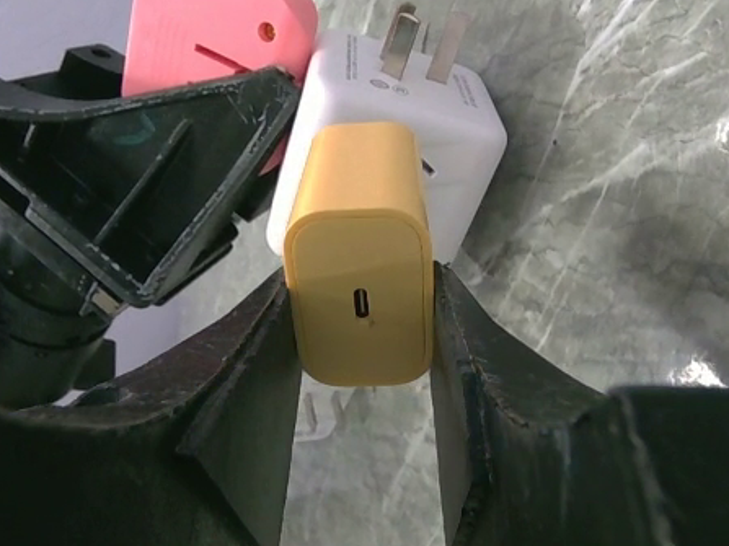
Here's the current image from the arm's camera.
**What's the depth of the yellow plug at (356, 248) in this frame?**
I'd say 4.6 inches.

**Checking: how far is the pink plug at (211, 17) from my camera right now?**
It's 7.5 inches away.

**What's the z-distance of the white charger at (364, 80) from the camera?**
About 6.8 inches.

**Teleop here, how wide is the yellow plug at (356, 248) so I can set the jaws?**
Around 1.1 inches, I'd say.

